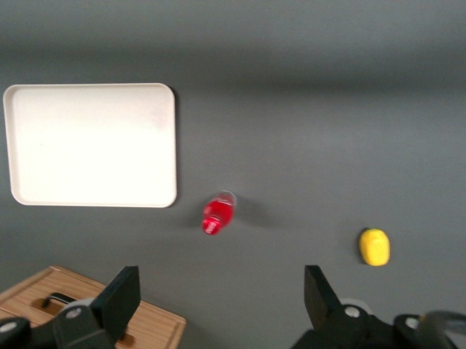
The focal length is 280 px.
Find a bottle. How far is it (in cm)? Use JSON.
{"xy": [219, 211], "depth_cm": 48.1}
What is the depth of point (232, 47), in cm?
57.9
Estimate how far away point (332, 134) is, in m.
0.59
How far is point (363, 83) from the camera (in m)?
0.57
